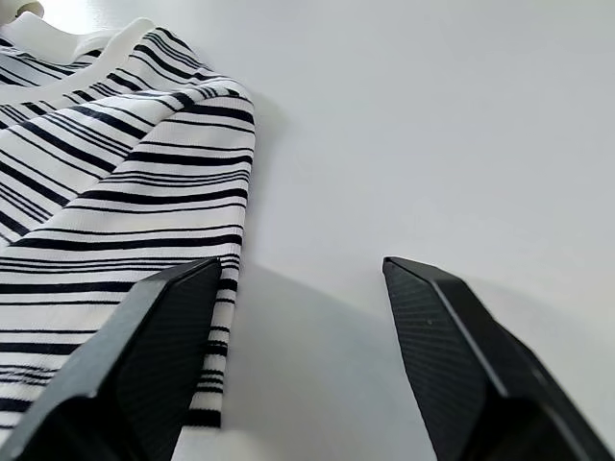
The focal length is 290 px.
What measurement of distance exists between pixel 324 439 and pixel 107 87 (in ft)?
0.60

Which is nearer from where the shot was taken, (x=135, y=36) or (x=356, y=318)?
(x=356, y=318)

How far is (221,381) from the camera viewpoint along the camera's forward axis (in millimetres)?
84

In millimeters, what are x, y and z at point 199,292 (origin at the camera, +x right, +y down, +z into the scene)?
(-31, 13, 85)

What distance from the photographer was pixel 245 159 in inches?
4.75

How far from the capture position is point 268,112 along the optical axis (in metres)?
0.14

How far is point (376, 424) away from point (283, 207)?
75 millimetres

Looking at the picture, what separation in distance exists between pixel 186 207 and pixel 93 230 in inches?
1.29

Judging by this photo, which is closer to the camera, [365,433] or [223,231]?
[365,433]

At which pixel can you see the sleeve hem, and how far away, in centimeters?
(226, 289), 9.9 centimeters

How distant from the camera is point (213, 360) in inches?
3.43

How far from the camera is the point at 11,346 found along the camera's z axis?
0.284ft

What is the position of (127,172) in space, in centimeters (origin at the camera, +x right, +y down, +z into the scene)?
(-6.9, -2.9, 11.3)

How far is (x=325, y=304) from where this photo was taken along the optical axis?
9.4 cm

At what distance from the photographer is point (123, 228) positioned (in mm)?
108

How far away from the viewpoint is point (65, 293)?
96mm

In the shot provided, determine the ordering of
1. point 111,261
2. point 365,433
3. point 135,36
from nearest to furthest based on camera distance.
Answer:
point 365,433
point 111,261
point 135,36

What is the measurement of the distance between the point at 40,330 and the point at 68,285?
1.5 centimetres
